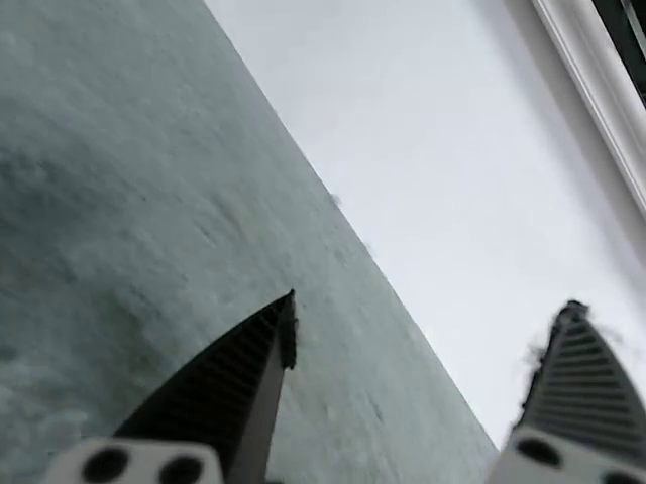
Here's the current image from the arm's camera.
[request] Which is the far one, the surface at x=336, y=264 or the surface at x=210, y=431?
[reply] the surface at x=336, y=264
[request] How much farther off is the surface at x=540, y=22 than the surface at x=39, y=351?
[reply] 7.3 inches
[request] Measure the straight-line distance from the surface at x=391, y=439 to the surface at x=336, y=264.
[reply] 5.6 inches
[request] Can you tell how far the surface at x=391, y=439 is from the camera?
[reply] 13.2 inches
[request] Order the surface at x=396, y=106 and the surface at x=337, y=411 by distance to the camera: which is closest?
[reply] the surface at x=337, y=411
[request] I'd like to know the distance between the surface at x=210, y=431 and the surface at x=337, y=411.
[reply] 9.1 inches
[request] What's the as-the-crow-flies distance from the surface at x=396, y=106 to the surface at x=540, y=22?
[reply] 5.0 inches
